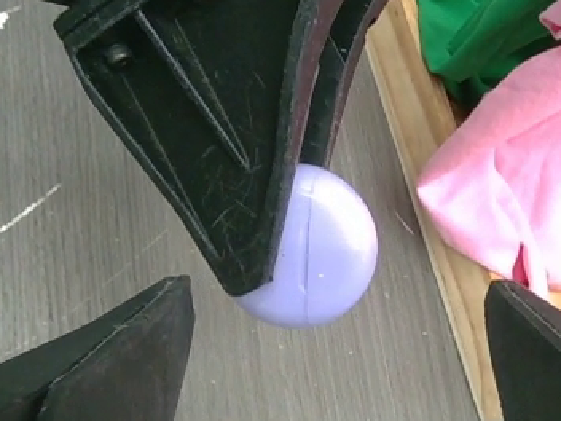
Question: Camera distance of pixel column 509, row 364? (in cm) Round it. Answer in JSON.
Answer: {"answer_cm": 13}

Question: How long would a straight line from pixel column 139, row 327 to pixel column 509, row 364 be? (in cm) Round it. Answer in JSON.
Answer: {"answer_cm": 7}

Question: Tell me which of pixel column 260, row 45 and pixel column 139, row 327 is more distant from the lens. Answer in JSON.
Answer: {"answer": "pixel column 260, row 45"}

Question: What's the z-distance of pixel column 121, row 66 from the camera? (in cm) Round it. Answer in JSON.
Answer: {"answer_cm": 17}

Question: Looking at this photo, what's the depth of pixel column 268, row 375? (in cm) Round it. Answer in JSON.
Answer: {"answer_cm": 37}

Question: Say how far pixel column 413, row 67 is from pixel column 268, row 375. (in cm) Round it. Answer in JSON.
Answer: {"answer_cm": 25}

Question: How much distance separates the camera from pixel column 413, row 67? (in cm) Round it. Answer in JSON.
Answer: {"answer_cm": 46}

